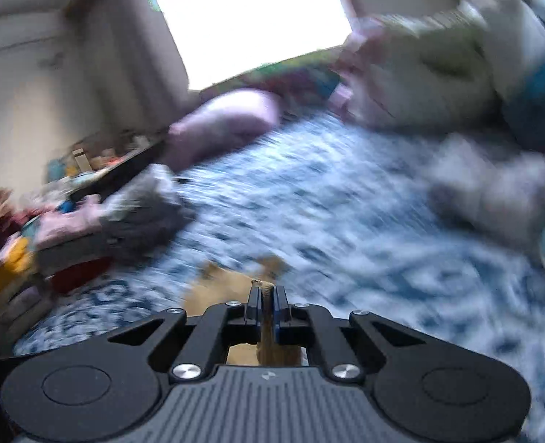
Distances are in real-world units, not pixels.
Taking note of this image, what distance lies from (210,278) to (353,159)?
50.4 centimetres

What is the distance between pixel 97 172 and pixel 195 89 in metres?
0.923

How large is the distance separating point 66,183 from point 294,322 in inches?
75.48

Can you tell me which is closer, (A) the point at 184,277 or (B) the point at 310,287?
(B) the point at 310,287

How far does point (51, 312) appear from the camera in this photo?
0.504 m

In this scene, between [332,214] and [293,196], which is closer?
[332,214]

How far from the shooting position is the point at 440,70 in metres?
0.589

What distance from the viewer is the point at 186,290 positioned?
42.9cm

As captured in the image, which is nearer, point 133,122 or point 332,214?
point 332,214

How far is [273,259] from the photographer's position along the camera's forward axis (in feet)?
1.344

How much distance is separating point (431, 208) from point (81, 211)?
2.728ft

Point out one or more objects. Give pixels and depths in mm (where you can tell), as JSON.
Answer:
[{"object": "bedspread", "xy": [342, 219], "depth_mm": 469}, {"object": "yellow garment", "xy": [266, 325]}]

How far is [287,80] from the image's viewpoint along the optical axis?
63.73 inches

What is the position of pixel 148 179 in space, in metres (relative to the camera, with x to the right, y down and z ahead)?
(-0.318, -0.111, 0.643)

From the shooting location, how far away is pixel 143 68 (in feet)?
5.475

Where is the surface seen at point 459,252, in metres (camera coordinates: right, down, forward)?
(0.251, 0.040, 0.299)

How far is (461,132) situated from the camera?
2.092ft

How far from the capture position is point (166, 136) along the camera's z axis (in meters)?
1.893
